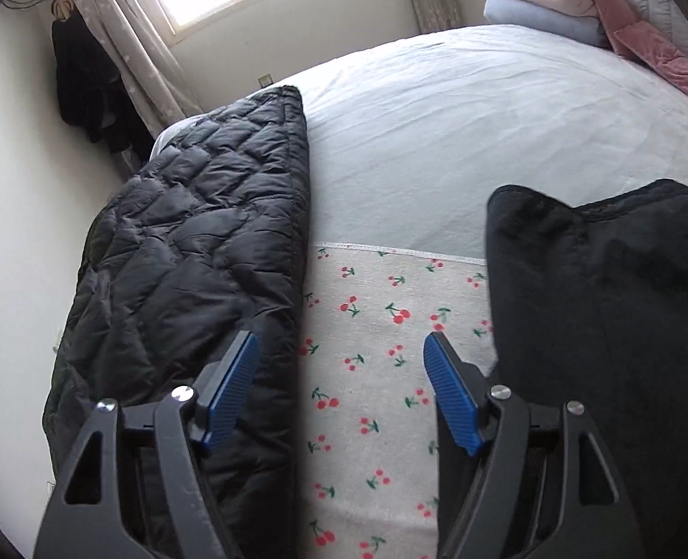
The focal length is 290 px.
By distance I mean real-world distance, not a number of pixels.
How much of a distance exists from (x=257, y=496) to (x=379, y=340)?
0.381ft

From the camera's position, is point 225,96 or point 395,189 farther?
point 225,96

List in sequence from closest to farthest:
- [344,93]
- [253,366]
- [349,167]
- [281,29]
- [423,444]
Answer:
[253,366], [423,444], [349,167], [344,93], [281,29]

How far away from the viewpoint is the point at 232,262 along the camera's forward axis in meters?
0.176

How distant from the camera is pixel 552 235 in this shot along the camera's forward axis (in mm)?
144

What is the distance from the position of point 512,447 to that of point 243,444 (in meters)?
0.108

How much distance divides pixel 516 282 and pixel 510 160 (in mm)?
167

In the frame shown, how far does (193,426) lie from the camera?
0.063 metres

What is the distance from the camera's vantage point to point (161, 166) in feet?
0.962

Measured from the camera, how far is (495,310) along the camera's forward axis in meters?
0.147

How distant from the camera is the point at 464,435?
0.223 feet

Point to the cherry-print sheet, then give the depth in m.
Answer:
(374, 366), 0.167 m

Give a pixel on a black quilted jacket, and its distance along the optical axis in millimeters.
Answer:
[188, 250], 185 millimeters

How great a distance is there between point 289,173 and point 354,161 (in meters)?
0.087

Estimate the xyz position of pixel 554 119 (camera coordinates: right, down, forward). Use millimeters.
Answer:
(280, -205, 253)

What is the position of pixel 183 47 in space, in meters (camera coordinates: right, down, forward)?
(-0.890, -1.267, 0.980)

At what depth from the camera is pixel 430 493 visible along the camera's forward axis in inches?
4.42

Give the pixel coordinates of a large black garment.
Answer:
(605, 320)

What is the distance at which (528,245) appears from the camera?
146mm

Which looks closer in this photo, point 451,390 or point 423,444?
point 451,390
